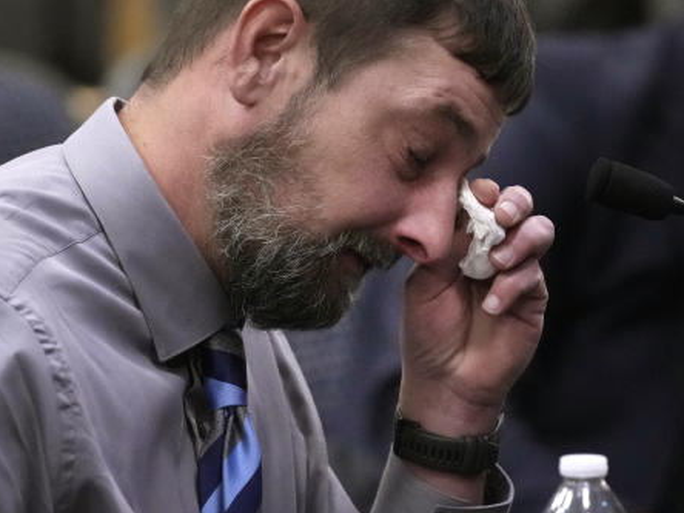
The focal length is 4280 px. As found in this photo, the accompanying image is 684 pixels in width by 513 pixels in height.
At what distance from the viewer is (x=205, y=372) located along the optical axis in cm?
333

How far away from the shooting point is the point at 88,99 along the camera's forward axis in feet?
25.6

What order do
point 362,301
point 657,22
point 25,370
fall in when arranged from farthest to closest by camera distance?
1. point 657,22
2. point 362,301
3. point 25,370

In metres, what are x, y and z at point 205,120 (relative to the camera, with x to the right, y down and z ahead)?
(-0.11, -0.11, 3.36)

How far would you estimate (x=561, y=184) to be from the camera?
5222 mm

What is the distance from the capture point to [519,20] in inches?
132

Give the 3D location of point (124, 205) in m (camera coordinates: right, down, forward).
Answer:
(-0.17, -0.04, 3.32)

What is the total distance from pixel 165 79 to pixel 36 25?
6.88m

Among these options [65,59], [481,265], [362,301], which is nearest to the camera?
[481,265]

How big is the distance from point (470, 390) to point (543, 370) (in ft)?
5.54

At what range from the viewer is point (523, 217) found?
3.50 meters

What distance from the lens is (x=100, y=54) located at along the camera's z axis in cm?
1038

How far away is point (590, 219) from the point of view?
5234 millimetres

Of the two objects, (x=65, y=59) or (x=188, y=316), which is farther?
(x=65, y=59)

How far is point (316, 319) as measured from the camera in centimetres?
337

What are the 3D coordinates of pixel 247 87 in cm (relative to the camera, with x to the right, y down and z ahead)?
(-7, -13, 332)

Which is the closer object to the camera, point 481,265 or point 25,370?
point 25,370

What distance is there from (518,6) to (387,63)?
15 centimetres

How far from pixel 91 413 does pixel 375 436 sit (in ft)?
6.02

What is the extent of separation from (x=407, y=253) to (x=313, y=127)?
0.15m

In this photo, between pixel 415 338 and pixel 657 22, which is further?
pixel 657 22

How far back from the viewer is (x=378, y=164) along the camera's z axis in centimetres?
331

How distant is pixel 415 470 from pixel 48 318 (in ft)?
1.84
